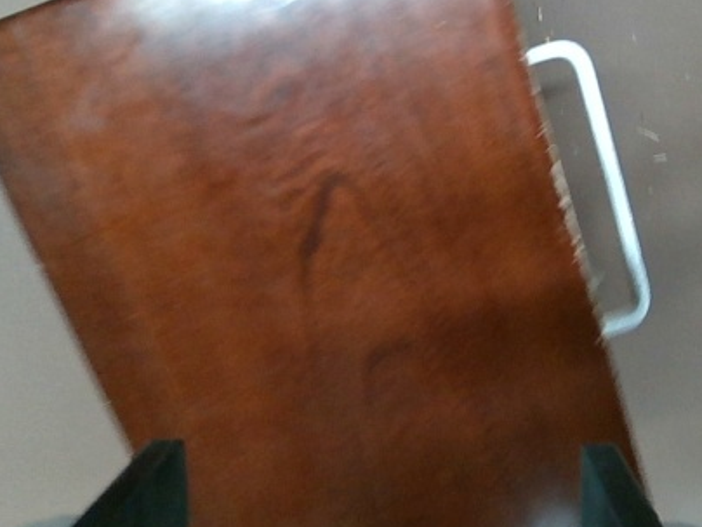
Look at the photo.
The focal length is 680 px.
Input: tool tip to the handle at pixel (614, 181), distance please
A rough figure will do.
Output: 40 centimeters
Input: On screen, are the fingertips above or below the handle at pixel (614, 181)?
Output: below
